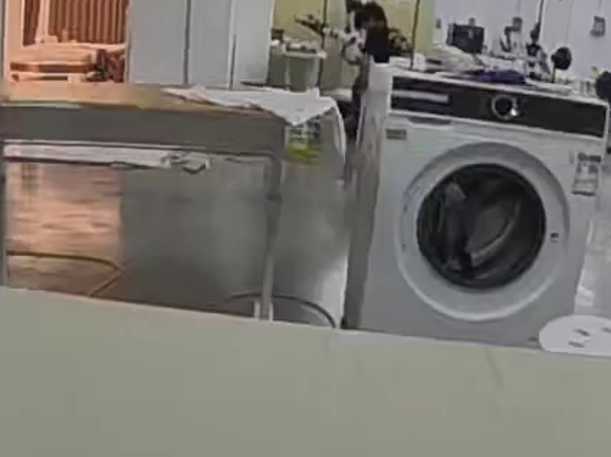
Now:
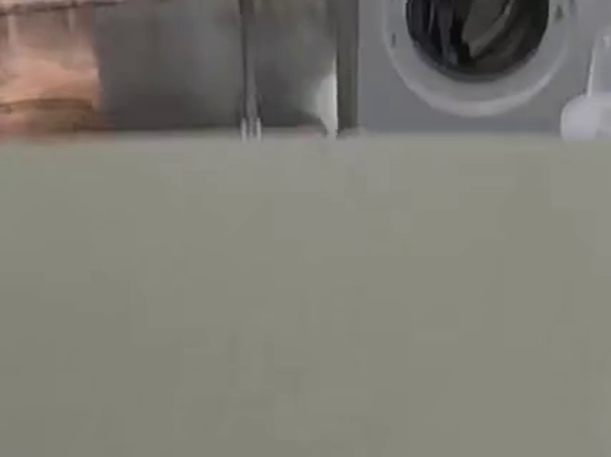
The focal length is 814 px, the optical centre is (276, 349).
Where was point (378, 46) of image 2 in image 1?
[388, 249]
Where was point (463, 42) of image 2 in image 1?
[466, 252]
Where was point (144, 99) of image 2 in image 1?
[162, 266]
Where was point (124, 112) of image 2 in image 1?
[142, 277]
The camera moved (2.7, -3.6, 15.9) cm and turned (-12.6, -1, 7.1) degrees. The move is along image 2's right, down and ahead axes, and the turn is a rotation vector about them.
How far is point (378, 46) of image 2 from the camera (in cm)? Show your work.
In image 1: (388, 249)
Lens distortion: too large to triangulate
Depth by eye ≈ 183.6 cm
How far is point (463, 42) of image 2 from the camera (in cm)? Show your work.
In image 1: (466, 252)
Lens distortion: too large to triangulate
Depth by eye ≈ 190.1 cm
